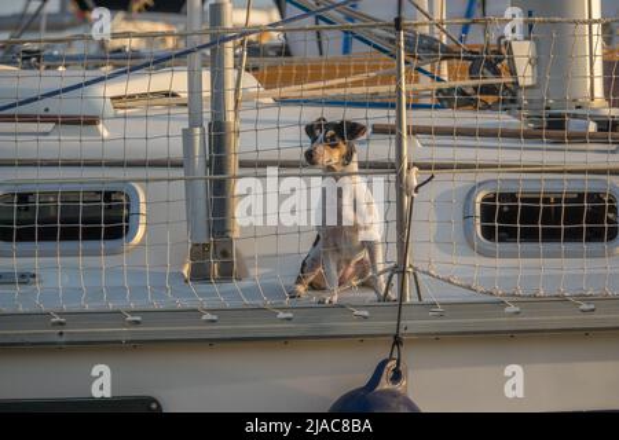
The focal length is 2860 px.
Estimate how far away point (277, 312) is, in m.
11.352
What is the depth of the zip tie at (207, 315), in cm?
1133.6
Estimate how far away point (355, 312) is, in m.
11.328
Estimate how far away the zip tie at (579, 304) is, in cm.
1143.7
